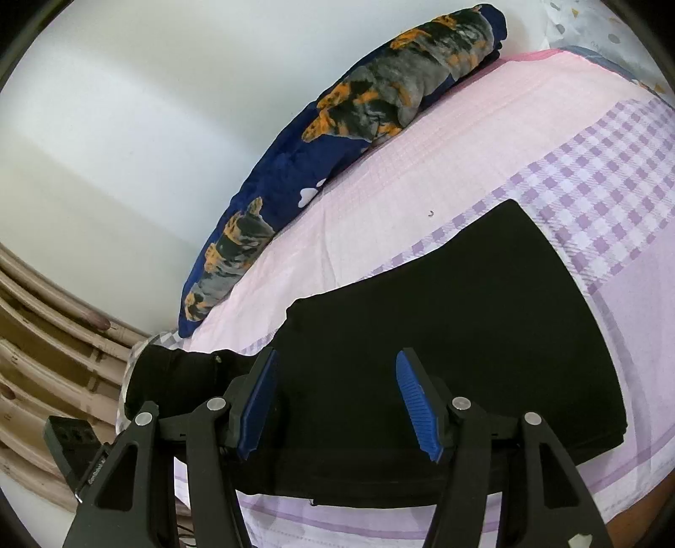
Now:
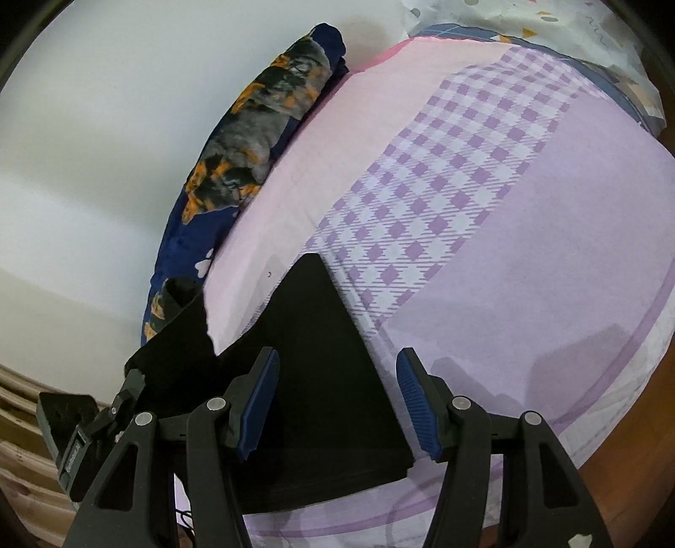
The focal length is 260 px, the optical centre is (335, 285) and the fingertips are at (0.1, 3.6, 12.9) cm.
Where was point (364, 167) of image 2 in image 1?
[555, 143]
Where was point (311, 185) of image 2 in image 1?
[489, 139]
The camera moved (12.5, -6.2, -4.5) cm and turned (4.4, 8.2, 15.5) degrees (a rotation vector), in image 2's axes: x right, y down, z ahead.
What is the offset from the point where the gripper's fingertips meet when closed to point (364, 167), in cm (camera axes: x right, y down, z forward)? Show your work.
Same point in image 1: (555, 143)
Lens distortion: too large to triangulate
Estimated depth ≈ 24.6 cm
Right of the camera ≈ 2.9 cm
Down from the camera ≈ -12.1 cm
From the fingertips = (right, down, depth) − fingertips = (2.9, -12.1, 24.6) − (0.1, 3.6, 12.9) = (2.8, -15.7, 11.7) cm
Between the fingers? no
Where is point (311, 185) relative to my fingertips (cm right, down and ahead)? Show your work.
Same point in image 1: (489, 139)
Lens distortion: too large to triangulate
Estimated depth ≈ 31.2 cm
Right of the camera ≈ -3.1 cm
Down from the camera ≈ -12.8 cm
From the fingertips = (right, down, depth) − fingertips = (-3.1, -12.8, 31.2) − (0.1, 3.6, 12.9) = (-3.2, -16.4, 18.3) cm
Between the fingers? no
